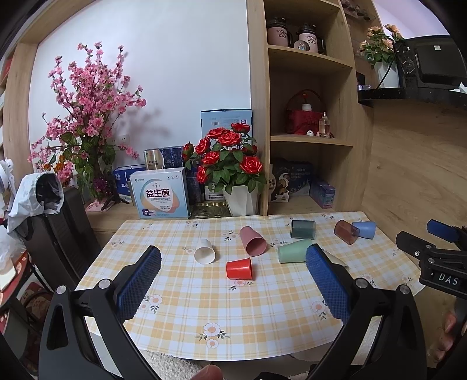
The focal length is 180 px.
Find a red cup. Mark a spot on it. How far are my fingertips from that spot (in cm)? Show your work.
Where the fingertips would meet: pixel (231, 241), depth ≈ 13.1 cm
Red cup: pixel (239, 268), depth ≈ 44.3 cm
Forward = object depth - fingertip depth = 44.3 - 13.1 = 31.2 cm
Right of the fingertips ≈ 2.0 cm
Down from the fingertips ≈ 16.0 cm
Distance = sqrt(forward^2 + right^2 + down^2) = sqrt(31.2^2 + 2.0^2 + 16.0^2) = 35.1 cm
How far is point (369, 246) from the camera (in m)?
0.526
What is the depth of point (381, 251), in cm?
48.4
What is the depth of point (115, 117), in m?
0.876
